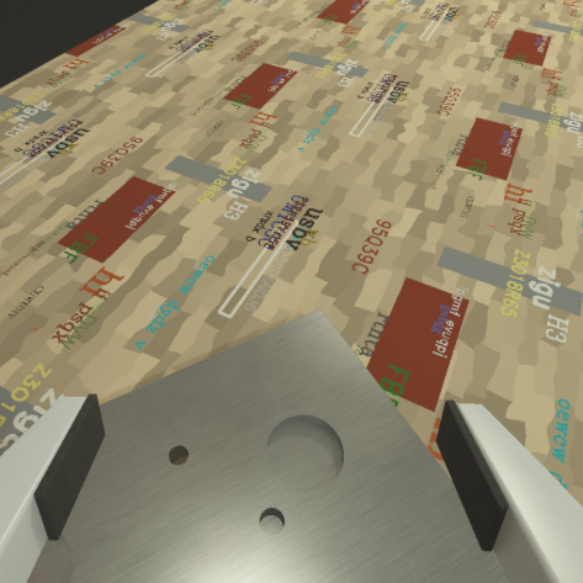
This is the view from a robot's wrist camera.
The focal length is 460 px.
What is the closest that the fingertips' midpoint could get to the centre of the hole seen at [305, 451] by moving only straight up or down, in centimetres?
2.4 centimeters.

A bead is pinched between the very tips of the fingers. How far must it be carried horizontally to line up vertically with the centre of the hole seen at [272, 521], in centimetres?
0.7 centimeters.

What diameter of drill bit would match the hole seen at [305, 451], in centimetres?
3.0 centimeters.

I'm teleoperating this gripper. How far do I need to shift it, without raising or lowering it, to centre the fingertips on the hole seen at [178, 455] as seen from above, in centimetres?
3.7 centimeters.

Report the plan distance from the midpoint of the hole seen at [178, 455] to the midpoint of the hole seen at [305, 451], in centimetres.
4.9 centimeters.

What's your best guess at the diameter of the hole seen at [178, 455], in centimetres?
0.8 centimeters.

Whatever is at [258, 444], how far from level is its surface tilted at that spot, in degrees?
0 deg.

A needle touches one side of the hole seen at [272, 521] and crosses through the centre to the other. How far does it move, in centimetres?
0.9 centimeters.

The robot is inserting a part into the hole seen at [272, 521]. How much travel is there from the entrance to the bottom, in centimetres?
1.1 centimeters.

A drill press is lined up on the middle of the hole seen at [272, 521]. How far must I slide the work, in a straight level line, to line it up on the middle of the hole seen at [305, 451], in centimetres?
2.8 centimeters.

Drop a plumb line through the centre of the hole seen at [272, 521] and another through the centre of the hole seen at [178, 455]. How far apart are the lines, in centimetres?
4.2 centimeters.

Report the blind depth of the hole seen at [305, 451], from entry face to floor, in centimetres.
0.5 centimeters.

